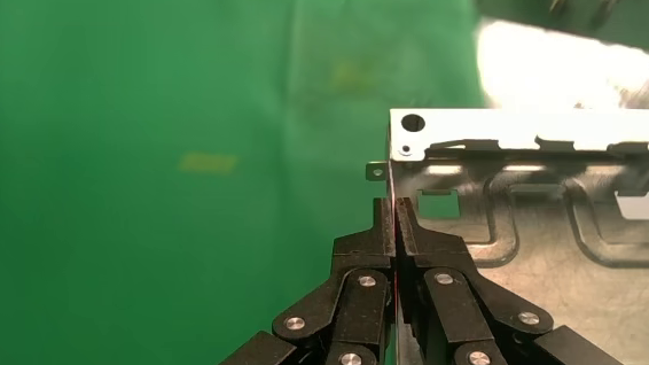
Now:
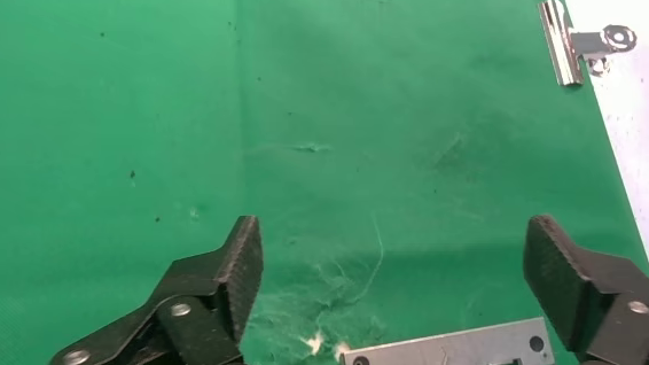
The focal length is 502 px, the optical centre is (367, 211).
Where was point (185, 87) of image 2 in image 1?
[224, 269]
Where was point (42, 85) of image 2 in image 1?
[123, 256]
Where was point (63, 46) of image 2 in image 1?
[141, 226]
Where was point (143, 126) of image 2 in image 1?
[192, 297]
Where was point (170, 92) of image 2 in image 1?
[213, 271]
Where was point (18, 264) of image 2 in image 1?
out of view
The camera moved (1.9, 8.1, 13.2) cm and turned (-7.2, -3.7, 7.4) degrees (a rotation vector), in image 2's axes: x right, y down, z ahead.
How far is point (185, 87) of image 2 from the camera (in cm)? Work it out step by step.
Match in image 1: (224, 269)
Lens distortion: small
Corrected for the turn = (224, 269) rotated by (7.2, 3.7, -7.4) degrees = (264, 221)
Parallax in y = 221 - 87 = 134 px
Pixels from centre = 221 - 211 = 10 px
Depth = (focal length * move down - pixels from centre * move ahead) / parallax = (502 * 8.1 - 10 * 13.2) / 134 = (4066.2 - 132) / 134 = 3934.2 / 134 = 29.4 cm
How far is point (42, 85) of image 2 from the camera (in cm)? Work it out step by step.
Match in image 1: (123, 256)
Lens distortion: small
Corrected for the turn = (123, 256) rotated by (7.2, 3.7, -7.4) degrees = (167, 220)
Parallax in y = 220 - 85 = 135 px
Pixels from centre = 220 - 211 = 9 px
Depth = (focal length * move down - pixels from centre * move ahead) / parallax = (502 * 8.1 - 9 * 13.2) / 135 = (4066.2 - 118.8) / 135 = 3947.4 / 135 = 29.2 cm
